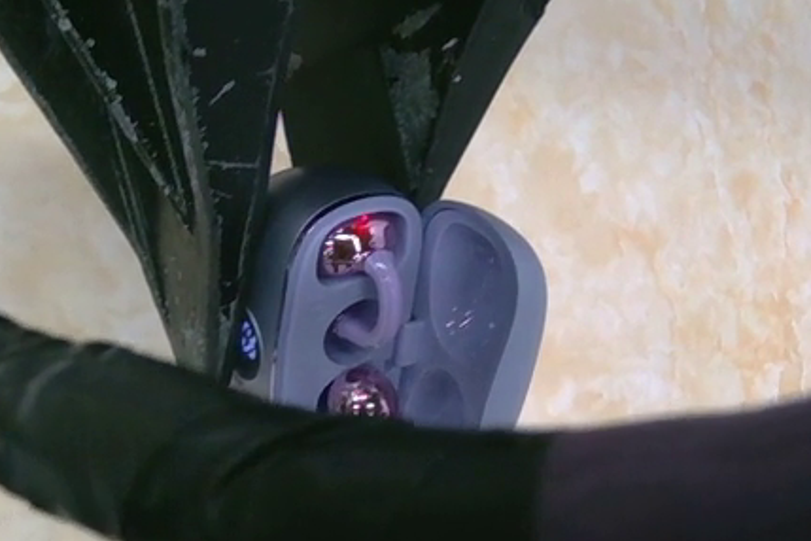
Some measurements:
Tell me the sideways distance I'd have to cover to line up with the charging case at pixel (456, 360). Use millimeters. 14 mm to the right or so.
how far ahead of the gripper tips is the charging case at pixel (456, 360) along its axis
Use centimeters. The charging case at pixel (456, 360) is 1.4 cm ahead.
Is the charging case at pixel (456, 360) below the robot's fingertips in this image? No.
